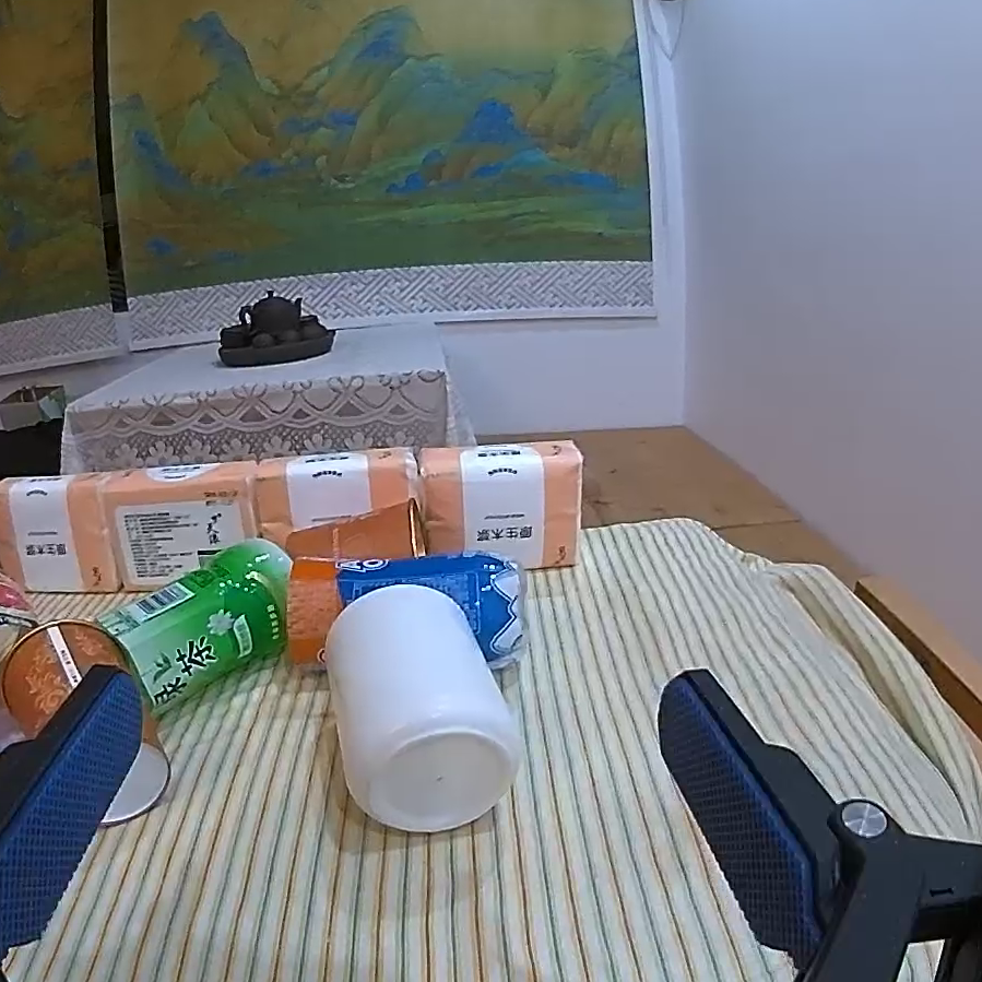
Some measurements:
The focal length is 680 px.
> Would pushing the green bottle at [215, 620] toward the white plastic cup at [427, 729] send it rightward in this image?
yes
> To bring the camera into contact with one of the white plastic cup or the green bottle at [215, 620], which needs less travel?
the white plastic cup
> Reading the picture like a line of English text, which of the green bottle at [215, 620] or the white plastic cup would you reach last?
the white plastic cup
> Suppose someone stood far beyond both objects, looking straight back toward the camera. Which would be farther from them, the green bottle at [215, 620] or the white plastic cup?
the white plastic cup
